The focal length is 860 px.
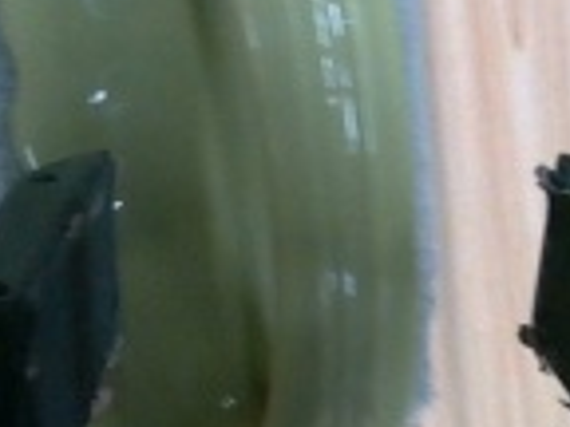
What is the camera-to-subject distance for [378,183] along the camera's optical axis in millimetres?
96

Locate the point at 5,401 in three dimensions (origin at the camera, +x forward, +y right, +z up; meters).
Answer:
(0.071, -0.023, -0.016)

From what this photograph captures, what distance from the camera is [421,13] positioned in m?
0.214

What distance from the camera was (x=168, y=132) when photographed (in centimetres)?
10.1

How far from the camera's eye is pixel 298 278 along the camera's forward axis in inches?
3.77

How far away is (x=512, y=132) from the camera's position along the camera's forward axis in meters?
0.240

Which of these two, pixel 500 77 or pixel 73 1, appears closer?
pixel 73 1

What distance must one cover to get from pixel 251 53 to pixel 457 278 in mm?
154

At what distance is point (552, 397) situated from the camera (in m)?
0.266

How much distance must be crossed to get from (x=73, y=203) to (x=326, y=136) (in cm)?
2.8

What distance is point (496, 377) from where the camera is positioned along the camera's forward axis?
24.9cm

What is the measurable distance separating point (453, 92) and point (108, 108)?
13.8 centimetres

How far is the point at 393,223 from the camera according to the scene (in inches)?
3.83

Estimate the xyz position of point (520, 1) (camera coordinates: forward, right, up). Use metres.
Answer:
(0.235, 0.064, 0.058)

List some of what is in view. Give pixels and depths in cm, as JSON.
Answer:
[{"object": "green dish", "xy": [199, 104], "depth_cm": 9.7}]
